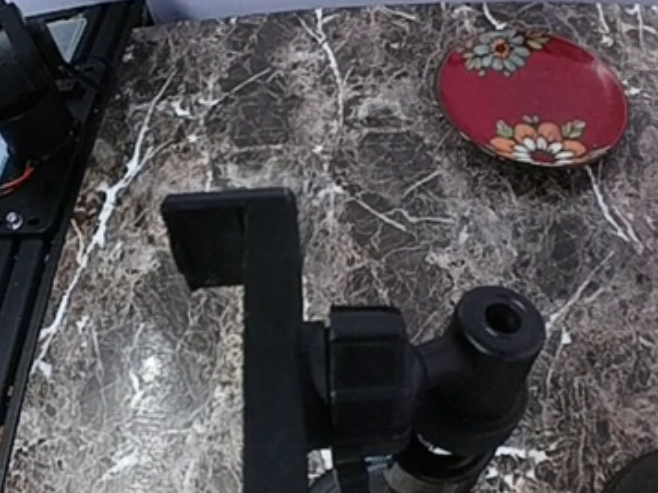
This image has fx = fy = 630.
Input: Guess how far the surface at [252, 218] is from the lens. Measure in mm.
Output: 111 millimeters
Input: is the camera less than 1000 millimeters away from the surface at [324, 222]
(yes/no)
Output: yes
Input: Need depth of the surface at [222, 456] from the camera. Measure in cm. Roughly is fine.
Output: 36 centimeters
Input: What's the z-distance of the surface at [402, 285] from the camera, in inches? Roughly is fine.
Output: 16 inches
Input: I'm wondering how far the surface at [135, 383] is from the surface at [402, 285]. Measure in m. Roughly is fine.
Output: 0.18 meters
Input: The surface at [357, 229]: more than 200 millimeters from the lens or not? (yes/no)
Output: yes
